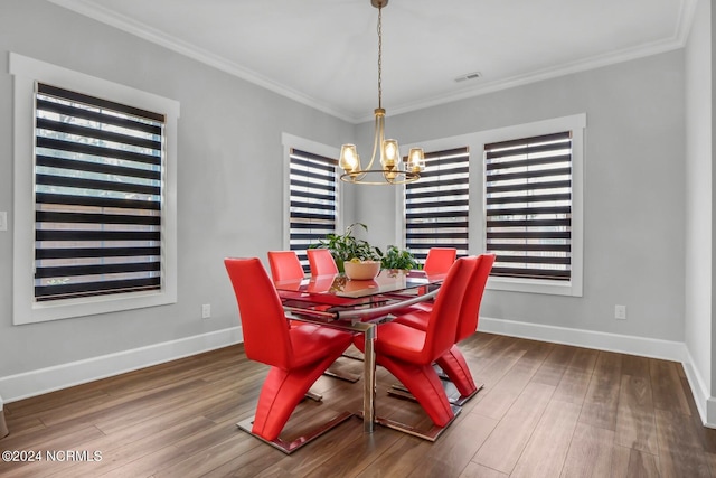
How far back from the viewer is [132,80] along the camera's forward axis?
3104 millimetres

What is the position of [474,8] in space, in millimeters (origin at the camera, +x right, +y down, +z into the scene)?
(876, -1726, 2859)

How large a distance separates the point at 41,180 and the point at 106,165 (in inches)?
16.8

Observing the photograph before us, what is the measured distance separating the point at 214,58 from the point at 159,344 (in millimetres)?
2665

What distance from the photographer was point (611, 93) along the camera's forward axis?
3580 millimetres

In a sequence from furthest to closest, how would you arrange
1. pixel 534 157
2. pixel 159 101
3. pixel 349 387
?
1. pixel 534 157
2. pixel 159 101
3. pixel 349 387

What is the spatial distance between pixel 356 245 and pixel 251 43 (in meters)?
2.12

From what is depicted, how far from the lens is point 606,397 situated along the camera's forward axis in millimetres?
2562

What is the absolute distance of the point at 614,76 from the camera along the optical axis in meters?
3.57

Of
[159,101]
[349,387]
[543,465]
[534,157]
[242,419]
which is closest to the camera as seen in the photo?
[543,465]

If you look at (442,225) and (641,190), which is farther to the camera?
(442,225)

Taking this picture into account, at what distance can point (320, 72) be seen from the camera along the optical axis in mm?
3992

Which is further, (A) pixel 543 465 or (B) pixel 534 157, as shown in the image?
(B) pixel 534 157

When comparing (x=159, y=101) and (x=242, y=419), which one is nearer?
(x=242, y=419)

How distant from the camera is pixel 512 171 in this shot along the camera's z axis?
13.6 ft

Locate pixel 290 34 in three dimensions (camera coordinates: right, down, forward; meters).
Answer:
(-0.58, -1.74, 3.25)

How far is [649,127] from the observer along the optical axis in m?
3.39

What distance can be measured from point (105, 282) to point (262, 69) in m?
2.49

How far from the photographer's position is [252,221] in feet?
13.3

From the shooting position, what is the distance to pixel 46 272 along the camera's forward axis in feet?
8.70

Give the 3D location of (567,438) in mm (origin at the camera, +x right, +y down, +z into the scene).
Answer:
(1132, 1075, 2061)

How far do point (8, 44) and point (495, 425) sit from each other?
153 inches

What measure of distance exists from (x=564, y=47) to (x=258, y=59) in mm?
2844
